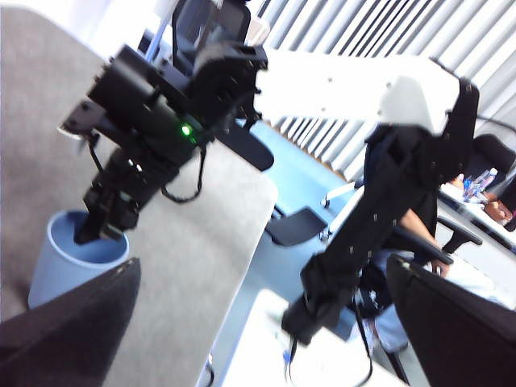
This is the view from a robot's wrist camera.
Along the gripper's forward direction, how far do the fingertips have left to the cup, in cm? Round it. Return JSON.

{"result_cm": 20}

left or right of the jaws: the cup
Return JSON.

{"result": "left"}

